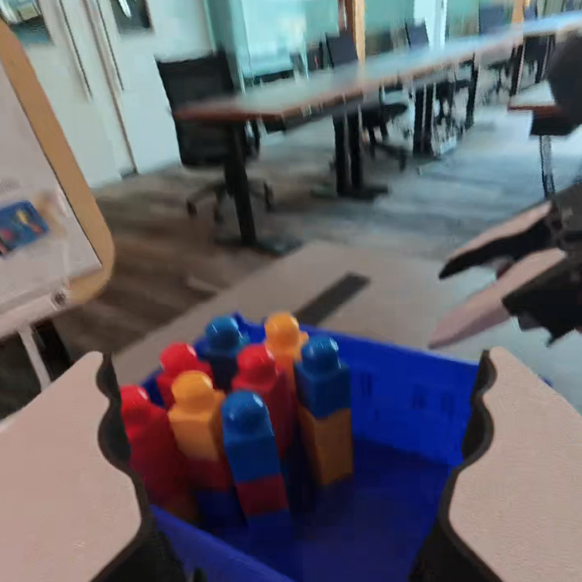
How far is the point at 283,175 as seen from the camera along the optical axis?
14.144 feet

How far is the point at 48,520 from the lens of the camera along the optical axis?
68 mm

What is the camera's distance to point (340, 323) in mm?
603

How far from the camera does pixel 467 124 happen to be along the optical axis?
4735 mm

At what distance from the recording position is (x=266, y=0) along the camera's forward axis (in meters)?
5.524

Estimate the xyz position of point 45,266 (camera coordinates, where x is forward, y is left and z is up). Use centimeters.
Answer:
(38.5, 20.3, 1.5)

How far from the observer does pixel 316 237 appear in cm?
288.6

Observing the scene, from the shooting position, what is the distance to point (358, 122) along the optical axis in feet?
11.265

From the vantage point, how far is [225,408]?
266 mm

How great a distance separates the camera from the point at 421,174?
3.834 metres
